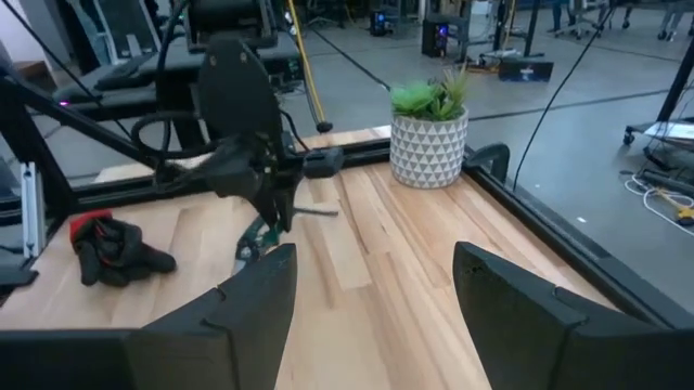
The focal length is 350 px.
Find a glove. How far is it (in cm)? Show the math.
Location: (119, 260)
Edges: (114, 219), (131, 281)
Size in pixels = √((131 - 114)² + (281 - 219)²) = 64 px
Real size ≈ 9.2 cm
Depth = focal length · real size / size in pixels = 350 · 9.2 / 64 = 50.3 cm
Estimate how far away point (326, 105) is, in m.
3.768
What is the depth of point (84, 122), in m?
0.555
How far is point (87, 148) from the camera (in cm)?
294.5
